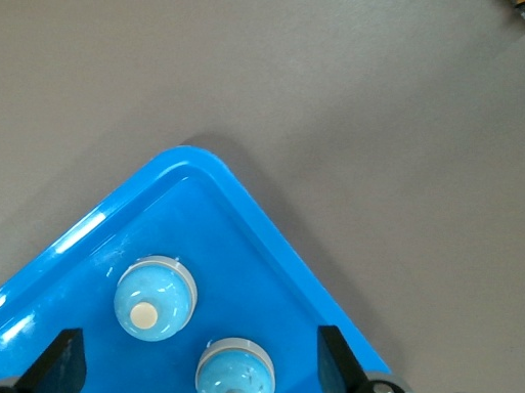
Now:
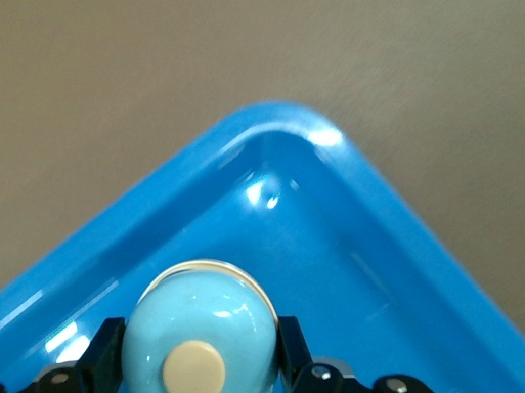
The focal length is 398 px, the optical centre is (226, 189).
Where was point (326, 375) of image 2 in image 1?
on the gripper
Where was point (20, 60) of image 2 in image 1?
[25, 98]
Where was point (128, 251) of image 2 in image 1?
[103, 230]
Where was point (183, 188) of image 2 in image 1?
[130, 199]
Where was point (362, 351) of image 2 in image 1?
[244, 284]
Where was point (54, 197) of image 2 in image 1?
[59, 191]
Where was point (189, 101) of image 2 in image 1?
[139, 128]
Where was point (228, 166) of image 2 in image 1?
[159, 182]
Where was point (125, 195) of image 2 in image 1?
[96, 204]
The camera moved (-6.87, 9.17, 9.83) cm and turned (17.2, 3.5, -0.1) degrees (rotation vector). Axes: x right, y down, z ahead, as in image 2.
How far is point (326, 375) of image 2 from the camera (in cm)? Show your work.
In image 1: it moves with the camera, so can't triangulate
Estimated depth ~ 11.0 cm
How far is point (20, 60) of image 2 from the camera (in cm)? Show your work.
In image 1: (25, 98)
Lens distortion: small
With the camera's turn undone = (25, 98) rotated by (-17.2, -3.5, 0.1) degrees = (-1, 218)
Parallax in y = 218 - 60 = 158 px
Pixels from centre = 218 - 189 = 29 px
Depth = (focal length * move down - pixels from centre * move ahead) / parallax = (398 * 9.17 - 29 * 9.83) / 158 = (3649.66 - 285.07) / 158 = 3364.59 / 158 = 21.3 cm
